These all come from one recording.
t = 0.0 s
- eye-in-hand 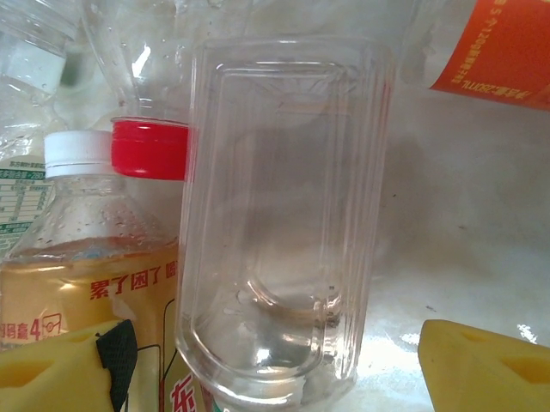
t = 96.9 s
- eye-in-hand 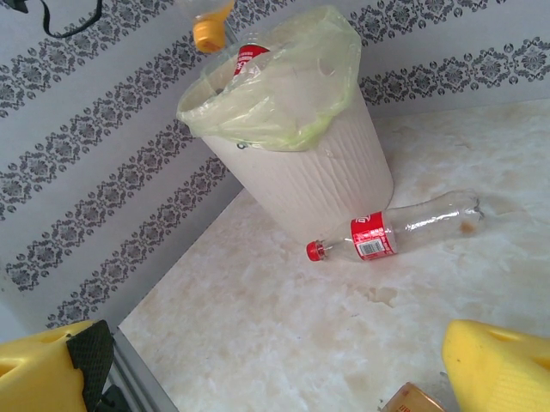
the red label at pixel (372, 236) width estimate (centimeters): 4
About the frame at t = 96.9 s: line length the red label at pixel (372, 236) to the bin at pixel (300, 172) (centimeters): 13
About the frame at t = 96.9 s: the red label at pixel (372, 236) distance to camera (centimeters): 45
